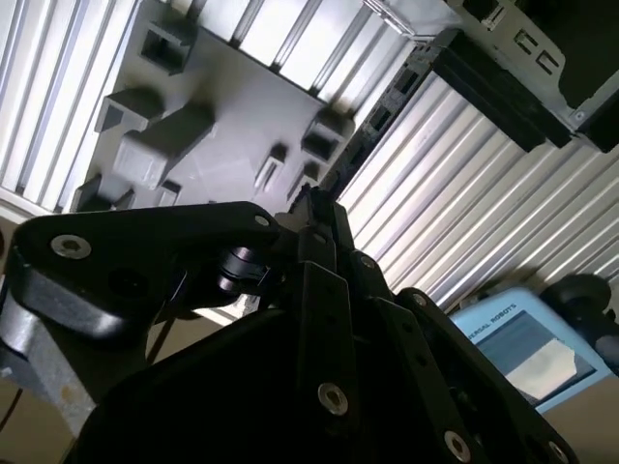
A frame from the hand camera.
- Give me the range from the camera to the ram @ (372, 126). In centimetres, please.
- I'd estimate 15.9 cm.
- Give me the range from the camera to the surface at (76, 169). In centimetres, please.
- I'd estimate 38.3 cm.
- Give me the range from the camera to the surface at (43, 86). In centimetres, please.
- I'd estimate 34.4 cm.
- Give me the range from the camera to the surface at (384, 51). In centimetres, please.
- I'd estimate 32.9 cm.
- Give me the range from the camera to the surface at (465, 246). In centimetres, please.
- I'd estimate 41.8 cm.
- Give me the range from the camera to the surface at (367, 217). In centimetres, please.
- I'd estimate 40.4 cm.
